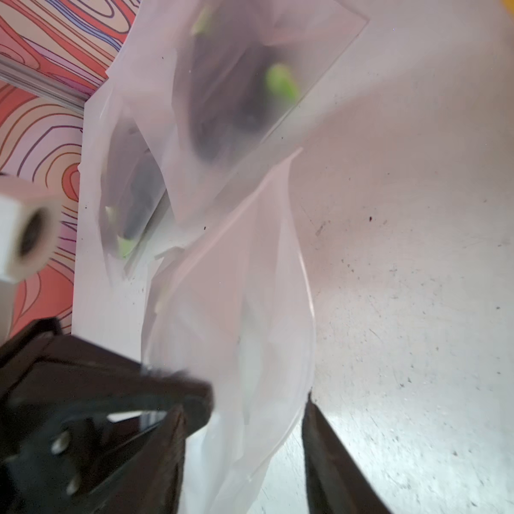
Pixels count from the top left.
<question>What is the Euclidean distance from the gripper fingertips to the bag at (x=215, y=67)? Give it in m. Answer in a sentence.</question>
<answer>The distance separating the bag at (x=215, y=67) from the fingertips is 0.303 m.</answer>
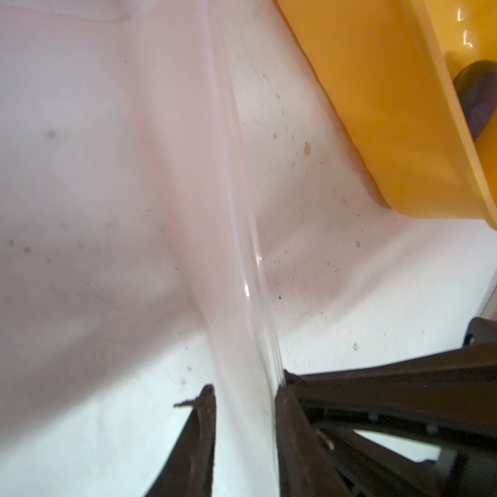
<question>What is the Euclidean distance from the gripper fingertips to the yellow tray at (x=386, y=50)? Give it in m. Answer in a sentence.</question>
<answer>The distance separating the yellow tray from the fingertips is 0.160 m.</answer>
